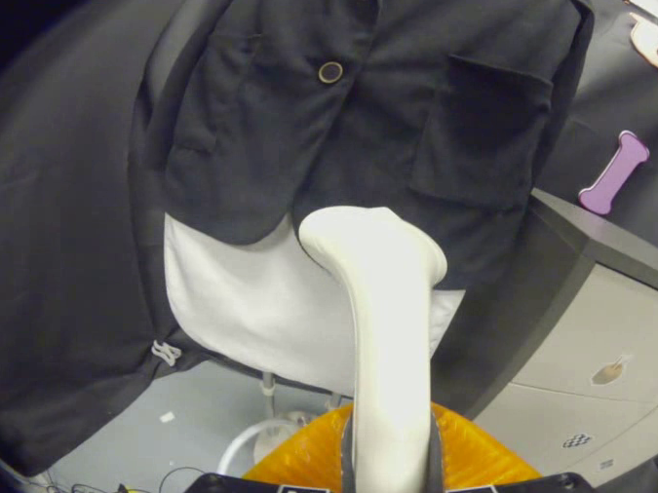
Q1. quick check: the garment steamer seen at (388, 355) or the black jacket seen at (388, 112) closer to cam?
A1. The garment steamer.

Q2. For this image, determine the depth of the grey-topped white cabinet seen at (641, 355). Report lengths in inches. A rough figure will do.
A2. 6 inches.

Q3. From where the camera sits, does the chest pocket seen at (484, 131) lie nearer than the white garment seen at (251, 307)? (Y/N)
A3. Y.

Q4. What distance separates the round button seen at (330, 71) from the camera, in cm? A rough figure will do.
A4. 23 centimetres.

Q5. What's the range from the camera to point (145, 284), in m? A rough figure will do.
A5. 0.99 metres.

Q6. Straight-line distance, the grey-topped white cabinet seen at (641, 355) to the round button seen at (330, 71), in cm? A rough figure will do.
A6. 41 centimetres.

